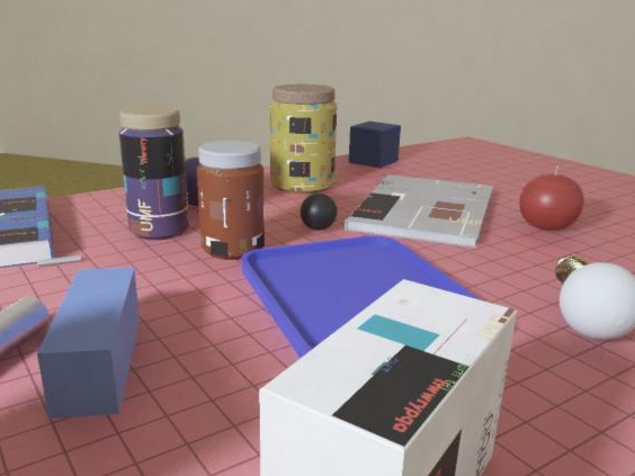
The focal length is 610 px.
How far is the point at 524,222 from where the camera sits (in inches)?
27.64

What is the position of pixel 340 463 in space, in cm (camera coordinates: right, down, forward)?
(0.8, 8.2, 22.0)

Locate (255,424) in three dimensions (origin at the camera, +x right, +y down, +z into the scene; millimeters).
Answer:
(-36, 109, 352)

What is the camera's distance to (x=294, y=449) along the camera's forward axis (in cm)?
23.2

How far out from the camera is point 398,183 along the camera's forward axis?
31.45 inches

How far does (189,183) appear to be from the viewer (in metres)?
0.698

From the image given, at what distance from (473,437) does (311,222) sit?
0.383m

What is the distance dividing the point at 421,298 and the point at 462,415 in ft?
0.225

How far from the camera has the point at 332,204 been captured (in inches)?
25.44

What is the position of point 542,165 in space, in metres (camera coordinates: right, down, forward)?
(0.339, -0.109, 0.948)

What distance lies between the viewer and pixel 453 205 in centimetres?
71.9

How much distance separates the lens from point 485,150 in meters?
1.042

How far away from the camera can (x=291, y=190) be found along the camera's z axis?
0.781 meters

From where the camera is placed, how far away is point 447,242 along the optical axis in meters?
0.634
